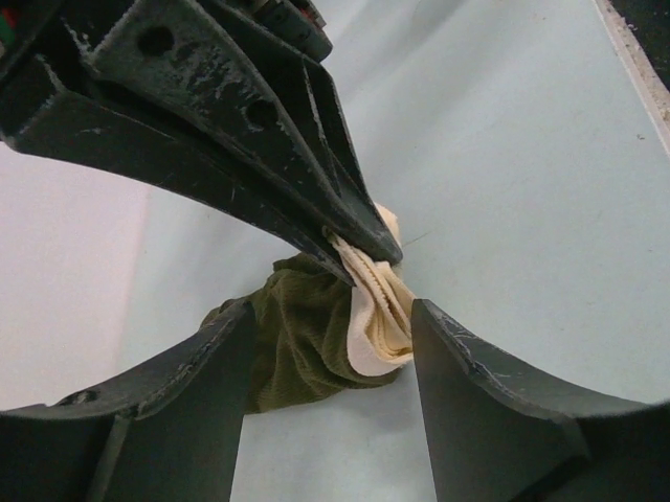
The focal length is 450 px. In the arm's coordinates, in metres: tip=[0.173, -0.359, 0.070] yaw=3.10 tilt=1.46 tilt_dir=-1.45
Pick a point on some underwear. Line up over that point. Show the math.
Underwear: pixel (299, 336)
Spot straight below the gripper: (362, 316)
Offset right in the image ≈ -0.064 m
Offset up in the image ≈ 0.013 m, ignoring height (the point only appears below the landing spot because of the viewpoint)
Image right, in the arm's axes = (cos(yaw), sin(yaw)) = (cos(3.10), sin(3.10)) = (-0.999, 0.042)
Image up, in the arm's axes = (-sin(yaw), cos(yaw)) = (-0.042, -0.999)
Move = offset right * image right + offset up * image up = -0.064 * (-0.999, 0.042) + 0.013 * (-0.042, -0.999) = (0.063, -0.016) m
New position = tip + move = (0.173, -0.359) + (0.063, -0.016) = (0.236, -0.375) m
Distance to move = sqrt(0.063^2 + (-0.016)^2) = 0.065 m
Lined up before the move (within 0.02 m)? 0.065 >= 0.02, so no
